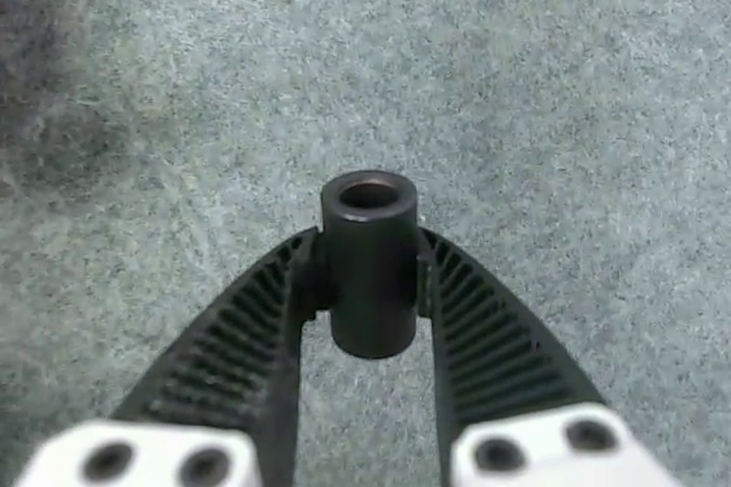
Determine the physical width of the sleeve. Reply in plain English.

I'd estimate 0.020 meters.

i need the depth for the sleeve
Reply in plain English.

It's 0.126 meters away.

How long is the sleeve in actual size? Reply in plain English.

It comes to about 0.043 meters.

